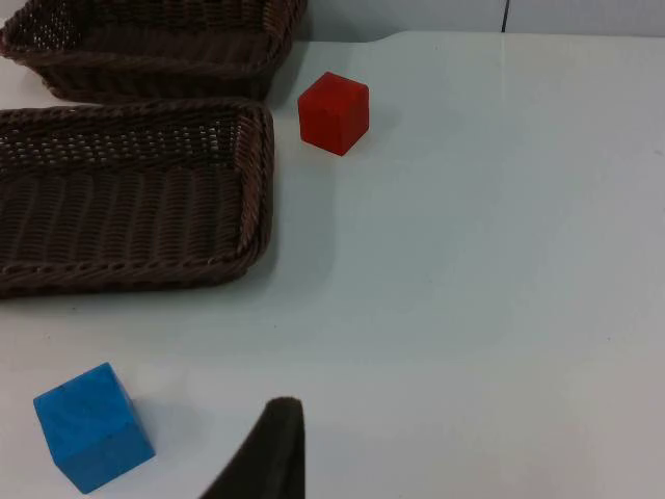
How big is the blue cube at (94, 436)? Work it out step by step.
Physical size ~ 6.6 cm
Edge pixels: (67, 382), (115, 477)
Size in pixels = sqrt((115 - 67)**2 + (477 - 382)**2) = 106 px
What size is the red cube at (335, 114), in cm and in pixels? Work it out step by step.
Physical size ~ 7.2 cm
Edge pixels: (298, 101), (368, 125)
Size in pixels = sqrt((368 - 298)**2 + (125 - 101)**2) = 74 px
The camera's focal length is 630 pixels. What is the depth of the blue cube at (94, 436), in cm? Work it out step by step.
Depth = focal length * physical size / size in pixels = 630 * 6.6 / 106 = 39.2 cm
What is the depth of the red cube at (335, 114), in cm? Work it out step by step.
Depth = focal length * physical size / size in pixels = 630 * 7.2 / 74 = 61.3 cm
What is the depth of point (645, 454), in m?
0.394
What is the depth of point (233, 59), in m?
0.677
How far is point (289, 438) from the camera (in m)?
0.095
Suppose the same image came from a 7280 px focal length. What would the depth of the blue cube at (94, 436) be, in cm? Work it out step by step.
Depth = focal length * physical size / size in pixels = 7280 * 6.6 / 106 = 453.3 cm
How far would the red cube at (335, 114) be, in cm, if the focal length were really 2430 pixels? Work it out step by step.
Depth = focal length * physical size / size in pixels = 2430 * 7.2 / 74 = 236.4 cm
